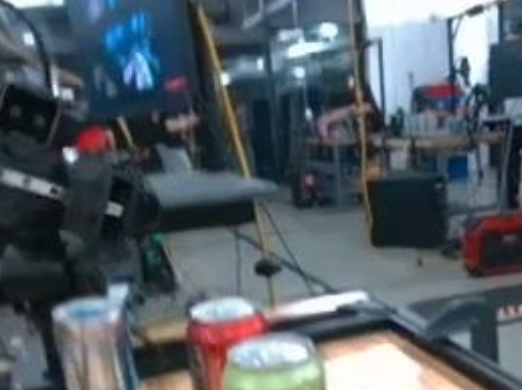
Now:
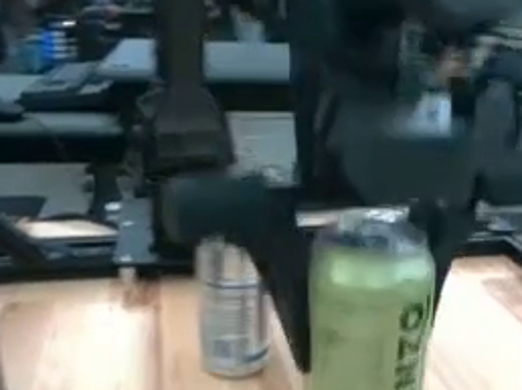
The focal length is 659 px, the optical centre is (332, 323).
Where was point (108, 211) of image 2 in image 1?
[12, 346]
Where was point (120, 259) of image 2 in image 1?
[14, 389]
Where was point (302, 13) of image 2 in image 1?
moved
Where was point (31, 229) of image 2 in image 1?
out of view
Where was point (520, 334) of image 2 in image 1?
out of view
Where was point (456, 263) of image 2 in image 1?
[343, 345]
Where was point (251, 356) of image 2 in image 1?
out of view
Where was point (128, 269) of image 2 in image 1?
out of view
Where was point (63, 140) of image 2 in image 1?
out of view
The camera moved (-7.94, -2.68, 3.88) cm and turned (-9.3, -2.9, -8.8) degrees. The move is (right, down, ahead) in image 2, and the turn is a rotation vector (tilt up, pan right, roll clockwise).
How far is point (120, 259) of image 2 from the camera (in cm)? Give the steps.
Same point in image 1: (14, 389)
Lens distortion: small
With the camera's turn undone = (14, 389) rotated by (9.3, 2.9, 8.8) degrees = (55, 236)
Parallax in x = 55 − 120 = -65 px
Pixels from centre = 55 − 332 = -277 px
Depth = (focal length × move right − pixels from centre × move ahead) ÷ parallax = (659 × (-7.94) − (-277) × 3.88) ÷ (-65) = (-5232.46 − (-1074.76)) ÷ (-65) = -4157.7 ÷ (-65) = 64.0 cm
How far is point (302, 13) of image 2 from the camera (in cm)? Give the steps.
Same point in image 1: it moved, so can't triangulate
Depth by eye ≈ 29.1 cm
